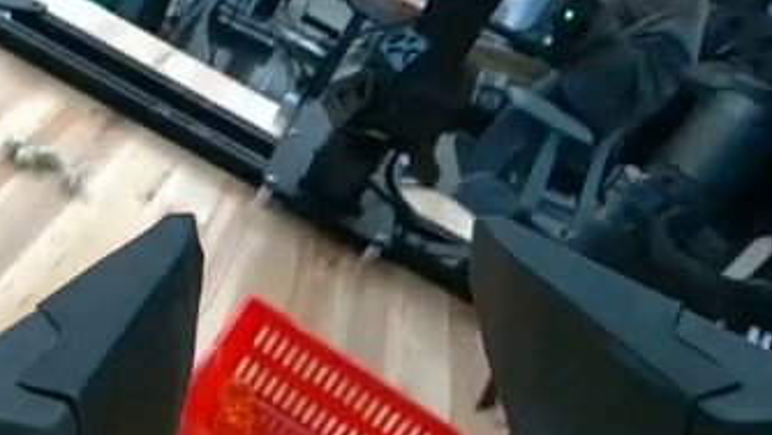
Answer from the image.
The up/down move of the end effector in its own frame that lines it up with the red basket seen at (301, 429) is 0.274 m down.
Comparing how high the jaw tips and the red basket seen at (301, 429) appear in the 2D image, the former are higher.
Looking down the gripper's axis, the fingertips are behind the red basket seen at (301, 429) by 0.267 m.
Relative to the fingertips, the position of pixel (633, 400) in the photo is lower.
